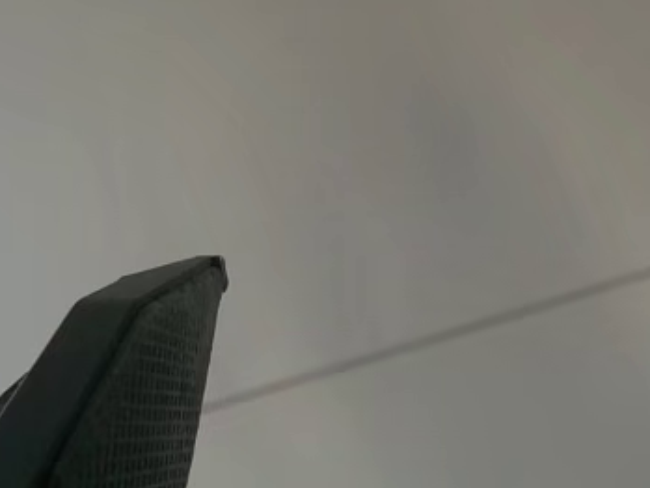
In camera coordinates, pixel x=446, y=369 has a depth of 254 mm.
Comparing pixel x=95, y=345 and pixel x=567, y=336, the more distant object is pixel x=567, y=336.
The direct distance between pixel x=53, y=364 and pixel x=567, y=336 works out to 211 mm.
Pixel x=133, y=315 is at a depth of 78 mm.
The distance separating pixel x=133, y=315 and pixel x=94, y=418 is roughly 14 mm.
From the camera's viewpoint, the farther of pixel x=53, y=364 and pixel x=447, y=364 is pixel x=447, y=364.
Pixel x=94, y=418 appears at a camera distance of 66 mm.
